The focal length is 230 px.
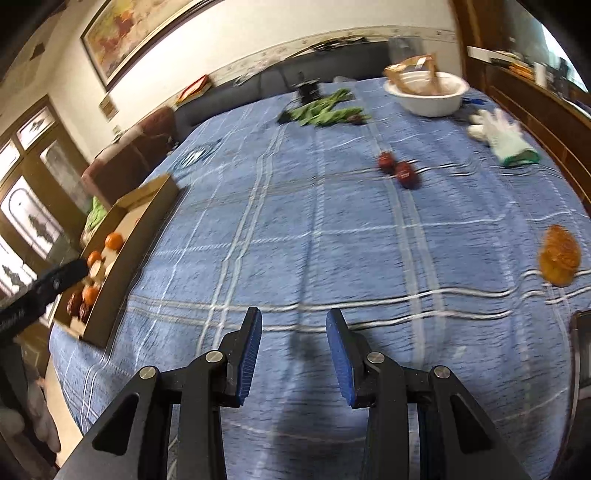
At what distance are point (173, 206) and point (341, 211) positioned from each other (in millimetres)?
275

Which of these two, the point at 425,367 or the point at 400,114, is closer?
the point at 425,367

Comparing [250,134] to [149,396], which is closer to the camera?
[149,396]

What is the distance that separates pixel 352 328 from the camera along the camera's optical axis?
132 mm

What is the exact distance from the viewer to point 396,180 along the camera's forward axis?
204 mm

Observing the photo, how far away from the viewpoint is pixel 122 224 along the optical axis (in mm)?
380

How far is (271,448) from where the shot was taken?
97 millimetres

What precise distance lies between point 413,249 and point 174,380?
167 millimetres

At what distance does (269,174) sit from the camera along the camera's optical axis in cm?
28.3

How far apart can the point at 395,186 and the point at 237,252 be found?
16.8cm

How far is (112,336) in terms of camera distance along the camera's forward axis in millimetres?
196

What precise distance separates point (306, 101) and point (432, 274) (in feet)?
1.619

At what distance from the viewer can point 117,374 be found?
16.0cm

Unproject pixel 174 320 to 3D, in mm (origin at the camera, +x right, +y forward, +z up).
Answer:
(-108, 184, -61)

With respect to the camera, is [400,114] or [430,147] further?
[400,114]

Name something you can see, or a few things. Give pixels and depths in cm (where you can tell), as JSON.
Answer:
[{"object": "white glove", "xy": [499, 136]}, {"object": "orange-brown fruit", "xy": [559, 260]}, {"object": "white bowl", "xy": [429, 100], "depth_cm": 23.3}]

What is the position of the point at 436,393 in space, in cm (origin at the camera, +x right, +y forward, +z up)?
(4.8, 5.3, -4.6)

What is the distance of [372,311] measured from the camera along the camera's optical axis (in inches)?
5.29
